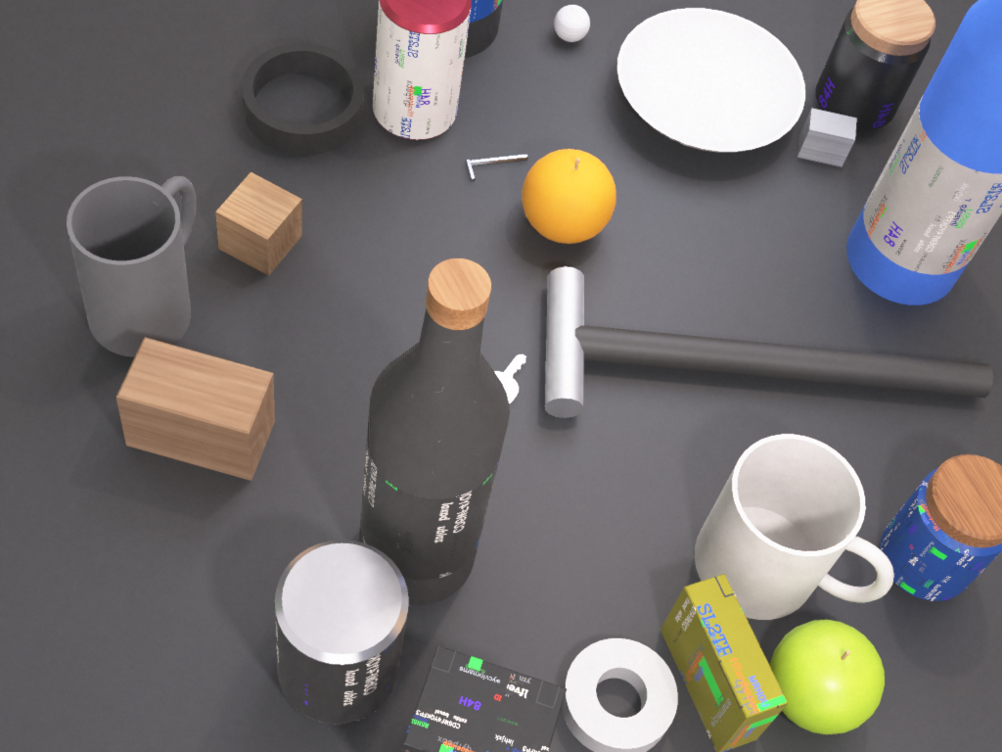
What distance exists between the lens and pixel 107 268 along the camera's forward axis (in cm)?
90.5

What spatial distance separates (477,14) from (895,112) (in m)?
0.349

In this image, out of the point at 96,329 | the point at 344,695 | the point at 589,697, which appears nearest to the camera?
the point at 344,695

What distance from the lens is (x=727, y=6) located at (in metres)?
1.240

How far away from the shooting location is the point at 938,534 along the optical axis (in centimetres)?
90.1

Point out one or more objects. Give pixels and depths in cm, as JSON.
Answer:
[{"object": "jar", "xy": [947, 529], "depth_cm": 89.3}, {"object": "ball", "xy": [571, 23], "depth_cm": 117.2}]

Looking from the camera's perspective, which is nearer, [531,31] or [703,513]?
[703,513]

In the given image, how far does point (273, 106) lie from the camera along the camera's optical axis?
1123 millimetres

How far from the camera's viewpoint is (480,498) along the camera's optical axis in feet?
2.697

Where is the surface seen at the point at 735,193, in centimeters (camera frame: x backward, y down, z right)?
(-113.1, -14.3, 18.3)

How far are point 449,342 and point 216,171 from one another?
0.445m

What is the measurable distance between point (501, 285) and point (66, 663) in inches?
15.78

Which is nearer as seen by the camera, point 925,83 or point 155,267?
point 155,267

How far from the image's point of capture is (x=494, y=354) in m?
1.027

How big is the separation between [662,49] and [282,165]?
331mm

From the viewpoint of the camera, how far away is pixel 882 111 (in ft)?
3.796

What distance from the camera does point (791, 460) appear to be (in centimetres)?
92.5

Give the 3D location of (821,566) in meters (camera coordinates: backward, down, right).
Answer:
(-0.880, 0.116, 0.195)
